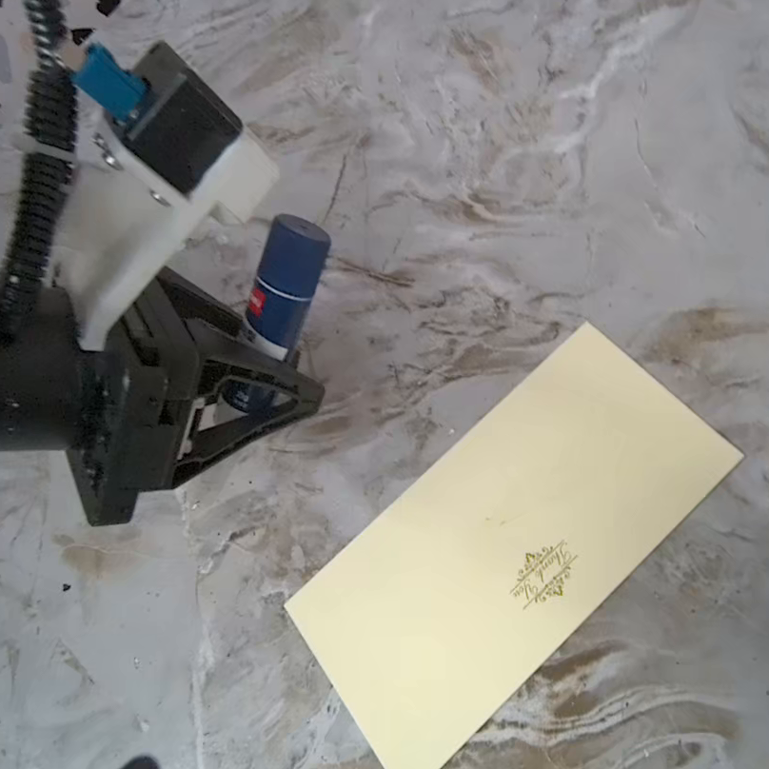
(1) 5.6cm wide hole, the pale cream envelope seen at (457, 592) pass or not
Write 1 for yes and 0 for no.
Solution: 0
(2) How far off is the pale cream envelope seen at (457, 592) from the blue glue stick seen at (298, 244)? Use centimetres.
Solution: 17.0
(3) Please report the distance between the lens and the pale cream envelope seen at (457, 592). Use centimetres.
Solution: 31.8
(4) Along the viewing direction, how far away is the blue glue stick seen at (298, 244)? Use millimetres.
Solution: 266
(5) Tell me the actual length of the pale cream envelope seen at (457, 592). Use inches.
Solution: 8.6
